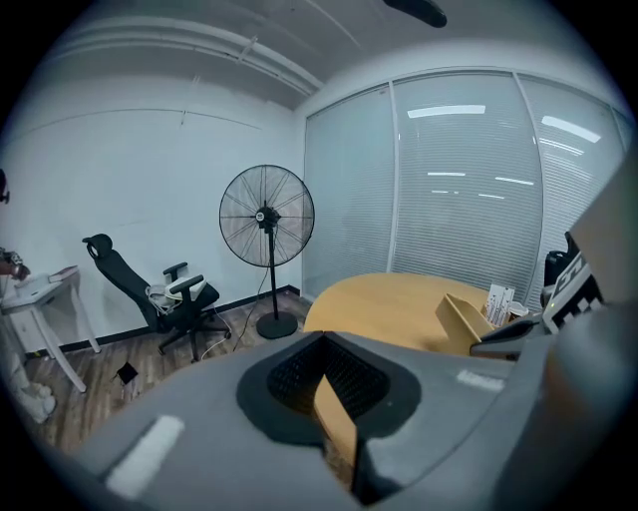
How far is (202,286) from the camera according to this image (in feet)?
3.334

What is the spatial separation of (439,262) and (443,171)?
633 millimetres

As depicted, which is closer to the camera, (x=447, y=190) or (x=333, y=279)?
(x=447, y=190)

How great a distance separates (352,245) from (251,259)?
86.8 cm

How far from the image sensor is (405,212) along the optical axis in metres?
1.002

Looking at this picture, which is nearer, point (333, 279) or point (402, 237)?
point (402, 237)

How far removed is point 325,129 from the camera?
4.233 feet

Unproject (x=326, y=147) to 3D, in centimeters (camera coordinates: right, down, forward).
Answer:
(5.2, -112.5, 132.9)

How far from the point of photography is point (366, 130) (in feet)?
3.407

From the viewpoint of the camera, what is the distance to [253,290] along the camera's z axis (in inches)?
65.83

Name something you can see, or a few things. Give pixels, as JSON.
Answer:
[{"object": "tray", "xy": [461, 320]}]

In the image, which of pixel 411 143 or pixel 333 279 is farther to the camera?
pixel 333 279

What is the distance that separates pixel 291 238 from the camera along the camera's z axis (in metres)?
1.148

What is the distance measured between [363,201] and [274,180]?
0.730 m

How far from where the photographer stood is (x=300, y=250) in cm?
115.9

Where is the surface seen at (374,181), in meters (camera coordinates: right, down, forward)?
(0.429, -0.621, 1.106)

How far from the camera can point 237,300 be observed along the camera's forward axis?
60.93 inches

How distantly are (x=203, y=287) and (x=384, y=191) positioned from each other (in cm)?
165.4
